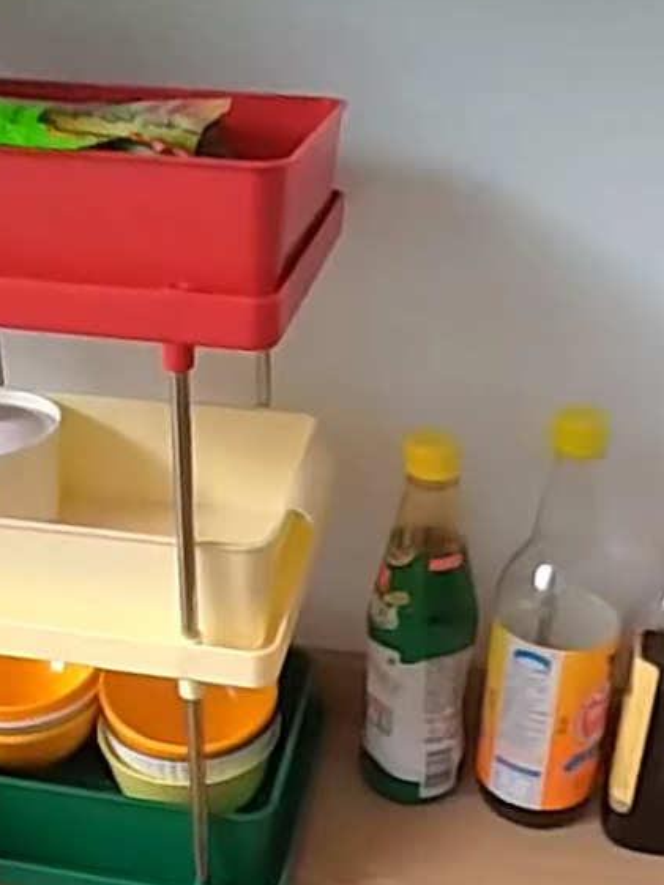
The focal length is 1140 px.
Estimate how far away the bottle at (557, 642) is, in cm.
71.0
